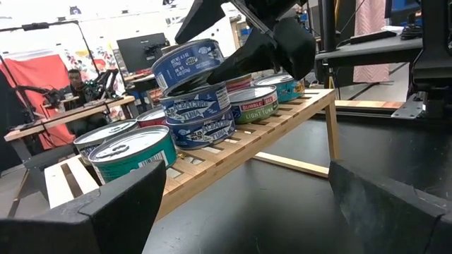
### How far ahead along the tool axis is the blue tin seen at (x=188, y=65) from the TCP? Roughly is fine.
Around 6 inches to go.

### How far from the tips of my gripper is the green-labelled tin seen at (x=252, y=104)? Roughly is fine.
Roughly 8 inches.

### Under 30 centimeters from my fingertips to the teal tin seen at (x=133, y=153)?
yes

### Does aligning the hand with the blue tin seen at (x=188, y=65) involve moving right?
no

